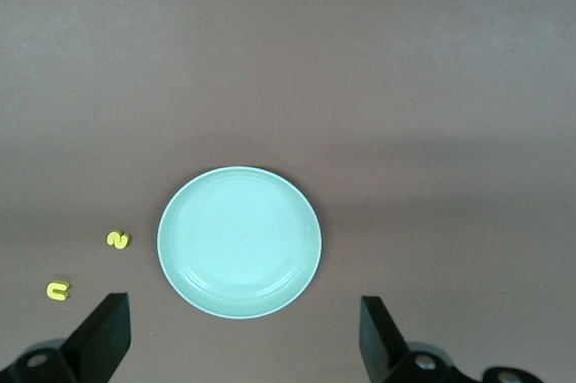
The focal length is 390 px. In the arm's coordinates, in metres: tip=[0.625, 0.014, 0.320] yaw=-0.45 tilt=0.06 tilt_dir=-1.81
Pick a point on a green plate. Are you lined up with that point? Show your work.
Green plate: at (239, 242)
Spot straight below the gripper: (259, 167)
Gap right in the image ~ -0.026 m
Gap up in the image ~ -0.099 m
Image right, in the arm's axes = (cos(yaw), sin(yaw)) = (cos(-0.45), sin(-0.45)) = (0.900, -0.435)
Image up, in the arm's axes = (-sin(yaw), cos(yaw)) = (0.435, 0.900)
Move = gap right * image right + gap up * image up = -0.026 * (0.900, -0.435) + (-0.099) * (0.435, 0.900) = (-0.066, -0.078) m
Target = tip + move = (0.625, 0.014) + (-0.066, -0.078) = (0.559, -0.064) m
Distance to move = sqrt((-0.066)**2 + (-0.078)**2) = 0.102 m
Lined up (within 0.02 m)? 0.102 >= 0.02, so no
